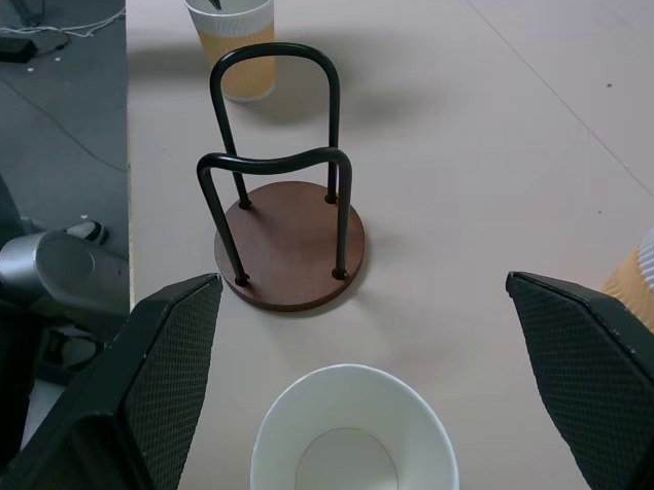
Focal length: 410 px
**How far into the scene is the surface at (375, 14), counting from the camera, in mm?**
467mm

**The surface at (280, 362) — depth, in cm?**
24.7cm

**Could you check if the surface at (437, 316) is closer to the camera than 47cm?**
yep

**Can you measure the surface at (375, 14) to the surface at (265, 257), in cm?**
34.7cm

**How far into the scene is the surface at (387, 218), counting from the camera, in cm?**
30.6cm

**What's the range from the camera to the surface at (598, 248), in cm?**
29.3cm

